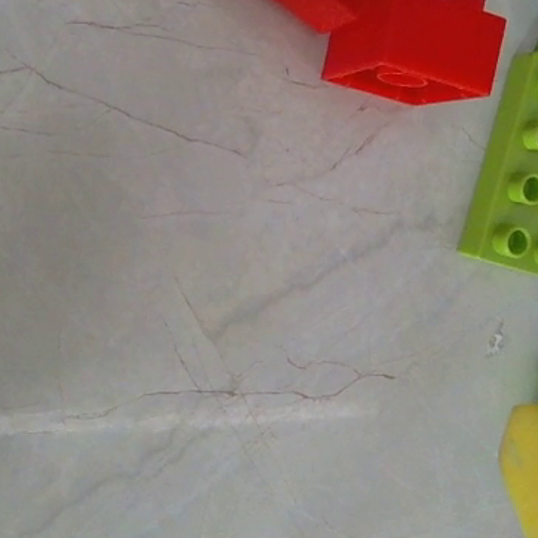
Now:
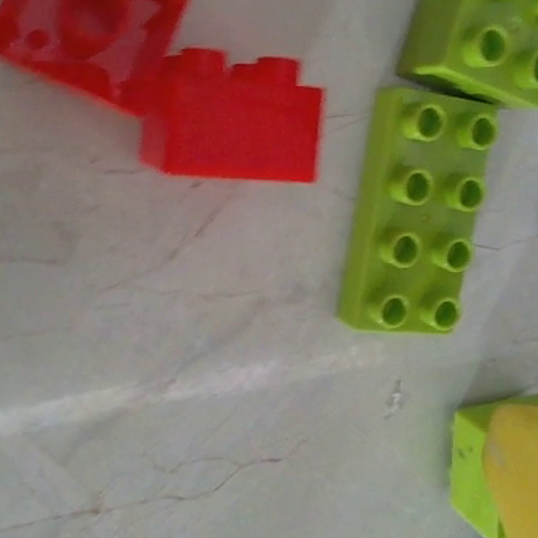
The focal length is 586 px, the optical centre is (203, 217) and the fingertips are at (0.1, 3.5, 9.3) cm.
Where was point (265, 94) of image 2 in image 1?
[461, 14]
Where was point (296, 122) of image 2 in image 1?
[482, 42]
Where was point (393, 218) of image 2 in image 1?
[521, 164]
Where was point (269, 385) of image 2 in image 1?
[394, 303]
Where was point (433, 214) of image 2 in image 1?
out of view
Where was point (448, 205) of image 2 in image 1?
out of view
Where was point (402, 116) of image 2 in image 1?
out of view
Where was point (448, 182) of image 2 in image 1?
out of view
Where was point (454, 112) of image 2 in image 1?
out of view
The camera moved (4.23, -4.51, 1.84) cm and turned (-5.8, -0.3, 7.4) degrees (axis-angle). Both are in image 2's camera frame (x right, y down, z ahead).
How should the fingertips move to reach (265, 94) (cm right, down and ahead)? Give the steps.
Match in image 1: (461, 14)
Lens distortion: small
With the camera's turn undone = (461, 14) rotated by (5.8, 0.3, -7.4) degrees = (443, -89)
Shift in y = -89 - 94 = -183 px
Pixels from centre = -89 - 217 = -306 px
Depth = (focal length · move down - pixels from centre · move ahead) / shift = (586 · (-4.51) - (-306) · 1.84) / (-183) = (-2642.86 - (-563.04)) / (-183) = -2079.82 / (-183) = 11.4 cm
Right of the camera = (x - centre x) · depth / focal length = (265 - 203) · 11.4 / 586 = 1.2 cm
Down from the camera = (y - centre y) · depth / focal length = (94 - 217) · 11.4 / 586 = -2.4 cm
Offset = (right, down, depth) - fingertips = (1.2, -2.4, 11.4) - (0.1, 3.5, 9.3) = (1.1, -5.9, 2.1) cm
Between the fingers? no
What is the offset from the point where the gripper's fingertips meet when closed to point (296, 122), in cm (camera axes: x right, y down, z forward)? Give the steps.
Match in image 1: (482, 42)
Lens distortion: small
With the camera's turn undone = (482, 42) rotated by (5.8, 0.3, -7.4) degrees = (467, -62)
Shift in y = -62 - 122 = -184 px
Pixels from centre = -62 - 217 = -279 px
Depth = (focal length · move down - pixels from centre · move ahead) / shift = (586 · (-4.51) - (-279) · 1.84) / (-184) = (-2642.86 - (-513.36)) / (-184) = -2129.5 / (-184) = 11.6 cm
Right of the camera = (x - centre x) · depth / focal length = (296 - 203) · 11.6 / 586 = 1.8 cm
Down from the camera = (y - centre y) · depth / focal length = (122 - 217) · 11.6 / 586 = -1.9 cm
Offset = (right, down, depth) - fingertips = (1.8, -1.9, 11.6) - (0.1, 3.5, 9.3) = (1.7, -5.4, 2.3) cm
Between the fingers? no
